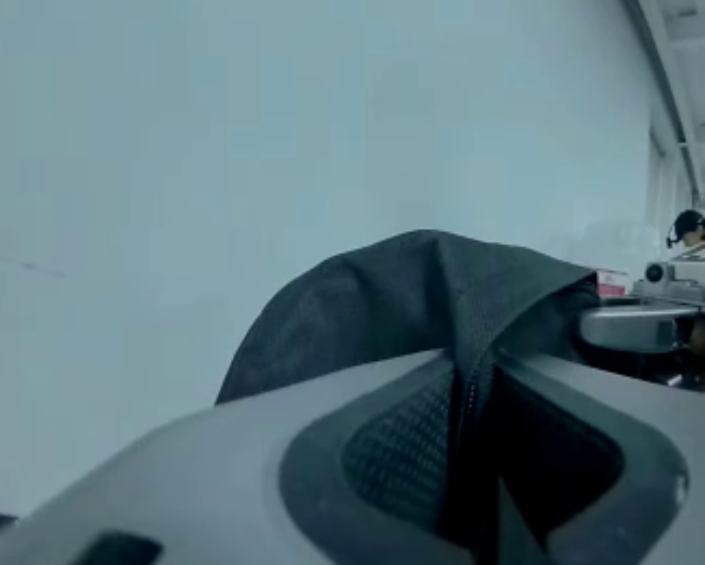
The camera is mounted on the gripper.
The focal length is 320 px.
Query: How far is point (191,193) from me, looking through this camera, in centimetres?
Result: 40.5 cm, roughly.
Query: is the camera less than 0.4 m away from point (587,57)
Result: No.
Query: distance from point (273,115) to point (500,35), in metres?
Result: Estimated: 0.606 m.
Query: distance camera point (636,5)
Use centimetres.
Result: Close to 90.1 cm.
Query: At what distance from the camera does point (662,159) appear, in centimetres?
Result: Close to 220.5 cm.
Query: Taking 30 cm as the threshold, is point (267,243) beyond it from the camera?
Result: Yes.
